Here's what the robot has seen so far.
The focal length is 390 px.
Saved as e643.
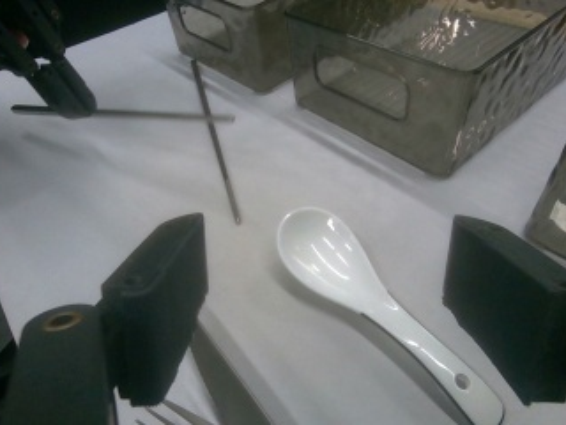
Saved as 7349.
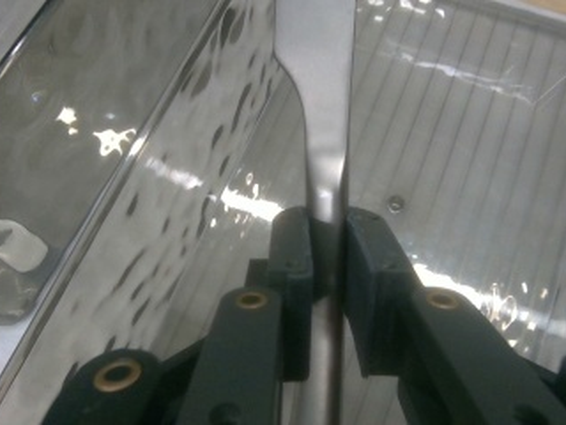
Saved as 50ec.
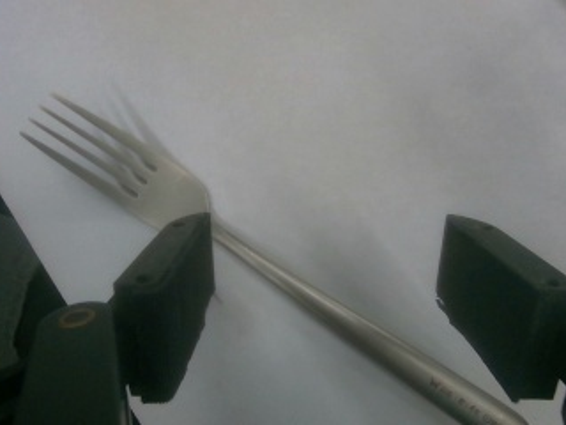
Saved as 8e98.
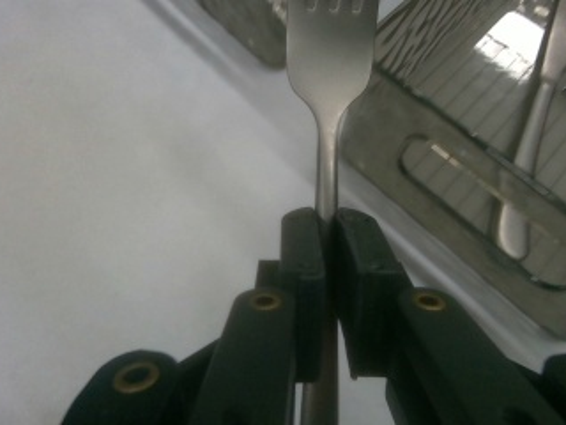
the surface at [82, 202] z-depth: 19.8 centimetres
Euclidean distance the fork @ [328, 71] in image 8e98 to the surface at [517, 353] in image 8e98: 16.6 centimetres
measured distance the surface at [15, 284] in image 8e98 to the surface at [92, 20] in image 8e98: 16.0 centimetres
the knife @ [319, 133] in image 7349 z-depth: 8.4 centimetres
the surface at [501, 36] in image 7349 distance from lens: 19.3 centimetres
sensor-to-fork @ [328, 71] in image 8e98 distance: 9.3 centimetres
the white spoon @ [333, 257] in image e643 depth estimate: 20.6 centimetres
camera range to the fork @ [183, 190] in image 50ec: 14.6 centimetres
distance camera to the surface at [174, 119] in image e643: 34.2 centimetres
